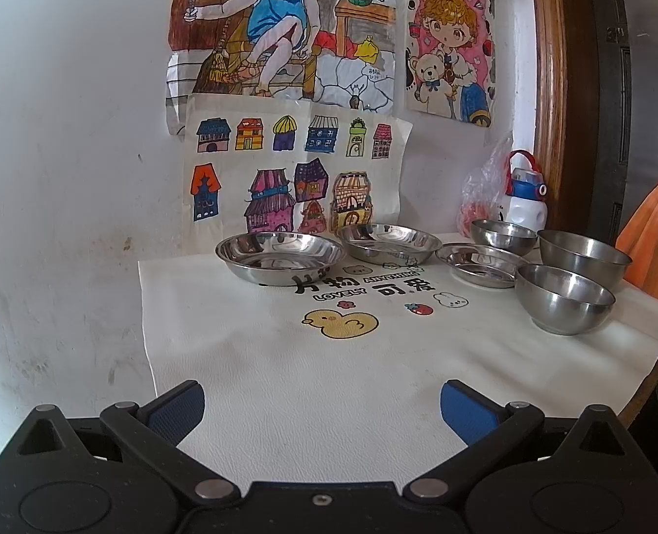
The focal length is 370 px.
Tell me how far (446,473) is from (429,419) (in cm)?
18.2

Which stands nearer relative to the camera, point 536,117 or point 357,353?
point 357,353

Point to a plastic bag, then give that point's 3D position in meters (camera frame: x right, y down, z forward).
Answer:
[482, 193], at (0.295, -0.144, 0.652)

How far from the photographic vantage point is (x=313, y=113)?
0.54 metres

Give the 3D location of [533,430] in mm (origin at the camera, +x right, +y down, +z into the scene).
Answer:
(53, 41, 76)

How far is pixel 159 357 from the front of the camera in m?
0.28

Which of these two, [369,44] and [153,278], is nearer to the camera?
[153,278]

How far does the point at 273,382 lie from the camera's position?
259 mm

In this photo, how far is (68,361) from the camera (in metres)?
0.46

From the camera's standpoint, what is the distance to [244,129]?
497mm

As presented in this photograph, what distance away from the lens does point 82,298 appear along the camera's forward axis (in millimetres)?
453

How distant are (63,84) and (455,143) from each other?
70.0cm

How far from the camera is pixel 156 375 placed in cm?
25.3

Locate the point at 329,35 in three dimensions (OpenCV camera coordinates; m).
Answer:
(0.002, -0.375, 0.505)

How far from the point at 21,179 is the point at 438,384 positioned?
1.838ft

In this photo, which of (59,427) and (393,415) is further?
(393,415)

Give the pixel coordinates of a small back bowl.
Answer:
(505, 235)

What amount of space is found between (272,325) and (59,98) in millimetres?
423

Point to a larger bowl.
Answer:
[584, 255]

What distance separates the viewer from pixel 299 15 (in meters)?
0.47

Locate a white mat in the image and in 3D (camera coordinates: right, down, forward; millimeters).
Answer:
(318, 369), at (-8, 80, 277)
